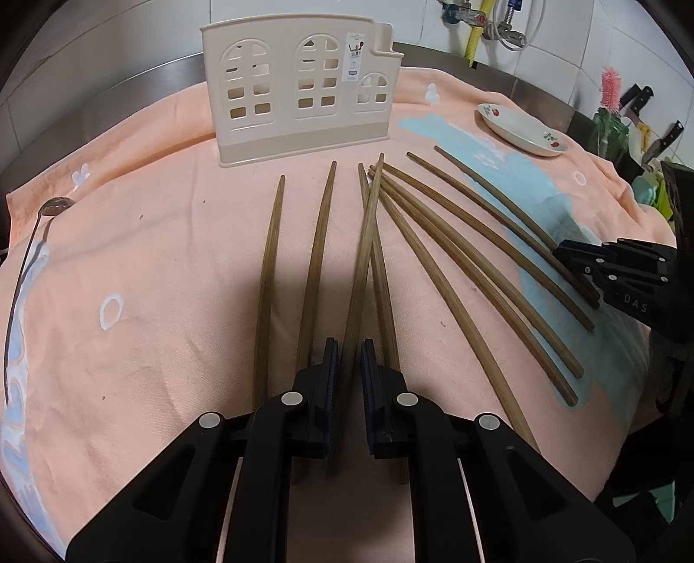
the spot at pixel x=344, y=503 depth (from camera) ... 8.3 centimeters
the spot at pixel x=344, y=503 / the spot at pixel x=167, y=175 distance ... 29.7 centimeters
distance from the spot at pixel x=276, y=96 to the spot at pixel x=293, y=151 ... 6.1 centimeters
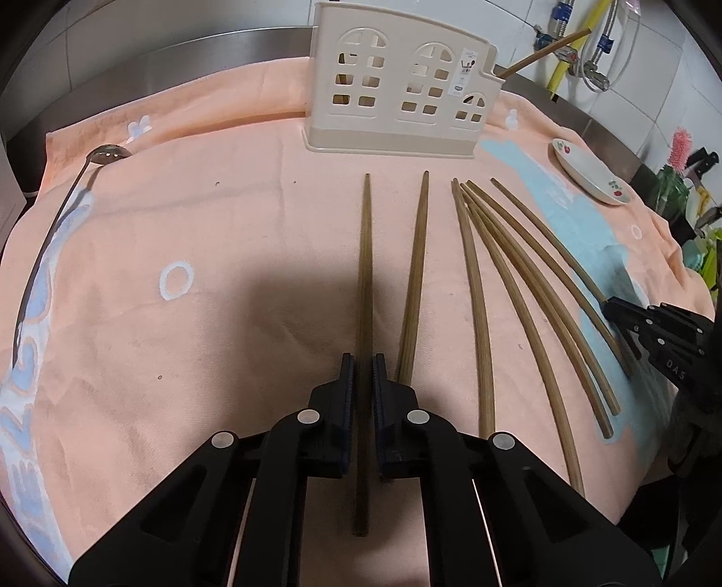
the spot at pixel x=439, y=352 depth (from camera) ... 13.9 centimeters
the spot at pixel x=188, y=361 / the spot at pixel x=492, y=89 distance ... 33.3 centimeters
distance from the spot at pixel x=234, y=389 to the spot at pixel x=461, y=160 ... 30.1 centimeters
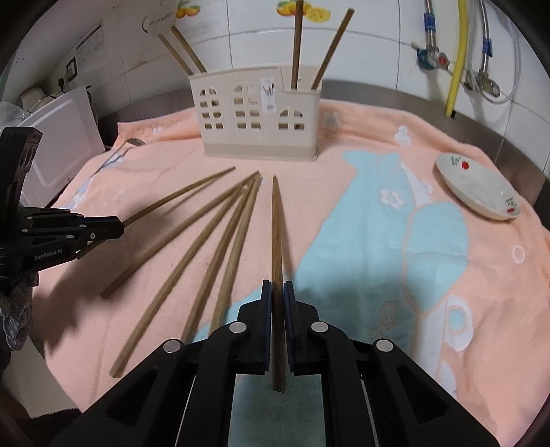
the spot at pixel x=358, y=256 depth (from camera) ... 17.3 centimeters
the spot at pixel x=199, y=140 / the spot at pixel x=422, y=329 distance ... 46.0 centimeters
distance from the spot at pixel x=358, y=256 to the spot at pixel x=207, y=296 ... 12.9 centimeters
